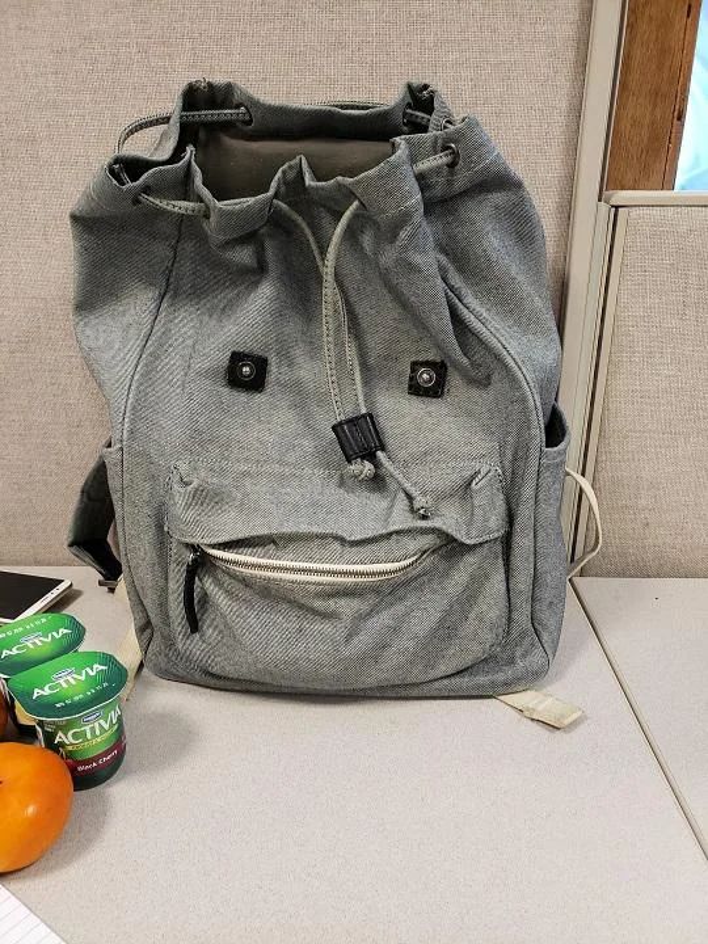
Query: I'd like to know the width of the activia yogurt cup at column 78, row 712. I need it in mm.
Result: 58 millimetres
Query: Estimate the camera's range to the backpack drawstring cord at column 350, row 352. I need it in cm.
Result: 76.7 centimetres
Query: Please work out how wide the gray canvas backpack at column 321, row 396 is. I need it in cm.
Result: 30.6 centimetres
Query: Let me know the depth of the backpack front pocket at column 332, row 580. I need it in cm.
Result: 73.8 centimetres
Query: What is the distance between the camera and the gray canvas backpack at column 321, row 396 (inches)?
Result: 30.5 inches
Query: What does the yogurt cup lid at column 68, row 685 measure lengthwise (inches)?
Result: 2.6 inches
